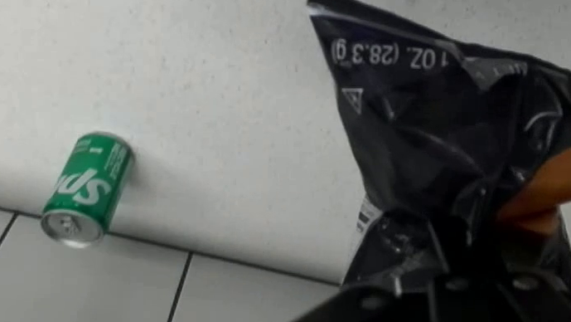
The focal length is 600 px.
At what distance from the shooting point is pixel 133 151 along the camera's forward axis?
0.636m

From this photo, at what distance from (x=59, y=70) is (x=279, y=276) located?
1.133 ft

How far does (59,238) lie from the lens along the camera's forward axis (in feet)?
1.907

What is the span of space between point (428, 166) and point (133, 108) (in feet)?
1.577

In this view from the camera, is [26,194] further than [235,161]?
Yes

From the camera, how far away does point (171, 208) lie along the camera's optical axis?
691 millimetres

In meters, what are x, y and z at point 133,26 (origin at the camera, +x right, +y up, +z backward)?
(-0.126, 0.111, -0.528)

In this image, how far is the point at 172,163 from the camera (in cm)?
63.9

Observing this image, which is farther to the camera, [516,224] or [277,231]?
[277,231]

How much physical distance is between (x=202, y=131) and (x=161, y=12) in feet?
0.422

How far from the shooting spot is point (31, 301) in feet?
2.190

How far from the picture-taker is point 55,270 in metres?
0.698

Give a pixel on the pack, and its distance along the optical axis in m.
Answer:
(424, 115), 0.145 m

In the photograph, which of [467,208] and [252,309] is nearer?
[467,208]

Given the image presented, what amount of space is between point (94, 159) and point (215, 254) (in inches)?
8.20

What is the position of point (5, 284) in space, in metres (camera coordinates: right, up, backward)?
(-0.297, -0.133, -0.676)

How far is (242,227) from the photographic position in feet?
2.286

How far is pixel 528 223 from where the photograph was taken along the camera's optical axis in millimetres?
156
